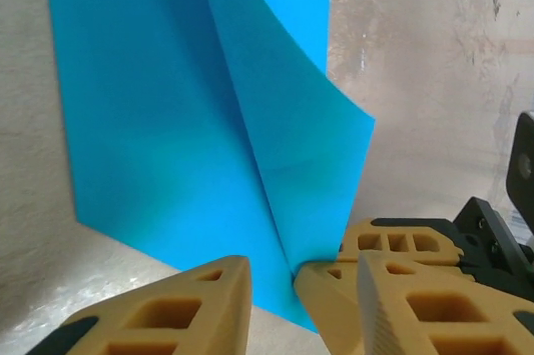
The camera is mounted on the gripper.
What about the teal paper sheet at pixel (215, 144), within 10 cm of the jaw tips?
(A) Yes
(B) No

A

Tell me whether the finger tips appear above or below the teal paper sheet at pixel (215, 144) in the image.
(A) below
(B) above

A

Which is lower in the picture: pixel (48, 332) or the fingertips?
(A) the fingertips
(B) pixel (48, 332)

B

